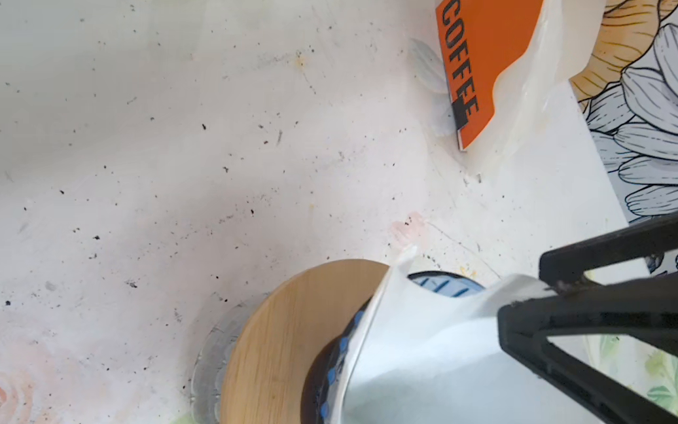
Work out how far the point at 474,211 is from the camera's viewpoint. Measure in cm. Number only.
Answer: 39.2
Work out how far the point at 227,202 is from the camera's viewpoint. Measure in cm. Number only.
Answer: 28.7
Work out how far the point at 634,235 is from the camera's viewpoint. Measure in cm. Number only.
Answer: 14.8
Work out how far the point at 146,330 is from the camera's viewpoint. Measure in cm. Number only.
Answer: 24.6
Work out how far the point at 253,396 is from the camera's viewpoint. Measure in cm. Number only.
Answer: 16.1
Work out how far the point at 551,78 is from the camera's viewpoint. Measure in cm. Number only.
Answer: 33.1
